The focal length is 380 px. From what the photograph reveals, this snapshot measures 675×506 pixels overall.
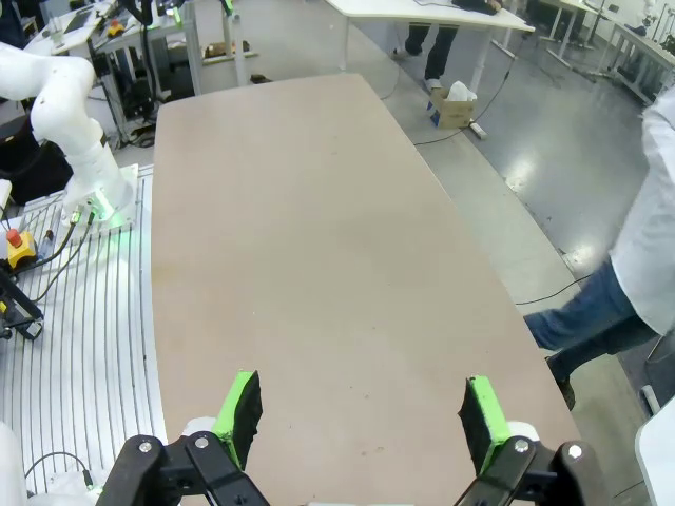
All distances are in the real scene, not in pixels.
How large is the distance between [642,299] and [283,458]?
826mm

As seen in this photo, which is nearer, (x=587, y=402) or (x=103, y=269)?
(x=103, y=269)

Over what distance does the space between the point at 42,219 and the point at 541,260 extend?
75.66 inches

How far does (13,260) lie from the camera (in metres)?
0.74

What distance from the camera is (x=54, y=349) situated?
2.300ft

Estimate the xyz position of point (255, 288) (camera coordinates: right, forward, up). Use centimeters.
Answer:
(-12.2, 63.2, -4.1)

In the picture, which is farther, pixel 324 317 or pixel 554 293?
pixel 554 293

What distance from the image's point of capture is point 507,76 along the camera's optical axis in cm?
256.2

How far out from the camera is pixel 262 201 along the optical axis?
0.75m

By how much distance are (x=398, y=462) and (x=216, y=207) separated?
22.72 inches

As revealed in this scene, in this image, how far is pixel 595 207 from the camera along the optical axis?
1.72 m

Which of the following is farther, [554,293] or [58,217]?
[554,293]

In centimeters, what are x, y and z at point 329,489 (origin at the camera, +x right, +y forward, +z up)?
(0.1, 44.0, -29.2)

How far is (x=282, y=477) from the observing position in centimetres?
45.6

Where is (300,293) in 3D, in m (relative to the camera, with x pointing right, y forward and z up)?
(-0.046, 0.616, -0.048)

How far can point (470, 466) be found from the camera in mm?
432

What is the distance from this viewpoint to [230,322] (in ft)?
1.97

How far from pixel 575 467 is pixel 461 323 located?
1.629 feet

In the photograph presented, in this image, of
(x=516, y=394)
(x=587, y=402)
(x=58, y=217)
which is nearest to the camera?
(x=516, y=394)

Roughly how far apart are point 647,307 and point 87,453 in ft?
4.11

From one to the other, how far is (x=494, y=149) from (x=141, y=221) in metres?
1.93

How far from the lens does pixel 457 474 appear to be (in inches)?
16.83

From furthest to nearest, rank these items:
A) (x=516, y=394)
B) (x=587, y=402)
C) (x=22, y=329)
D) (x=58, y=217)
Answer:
(x=587, y=402)
(x=58, y=217)
(x=22, y=329)
(x=516, y=394)
